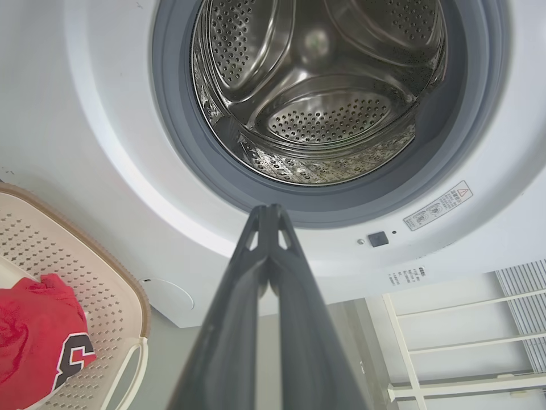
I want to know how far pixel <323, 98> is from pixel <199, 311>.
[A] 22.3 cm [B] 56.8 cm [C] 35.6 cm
[B] 56.8 cm
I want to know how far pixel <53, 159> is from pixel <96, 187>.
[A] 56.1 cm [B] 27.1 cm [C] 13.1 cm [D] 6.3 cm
[D] 6.3 cm
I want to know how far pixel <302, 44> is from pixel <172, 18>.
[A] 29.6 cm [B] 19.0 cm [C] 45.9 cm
[C] 45.9 cm
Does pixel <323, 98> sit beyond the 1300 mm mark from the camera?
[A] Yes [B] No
[B] No
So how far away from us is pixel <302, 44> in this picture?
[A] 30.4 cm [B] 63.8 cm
[B] 63.8 cm
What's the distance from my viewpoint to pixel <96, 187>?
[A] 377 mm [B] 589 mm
[A] 377 mm
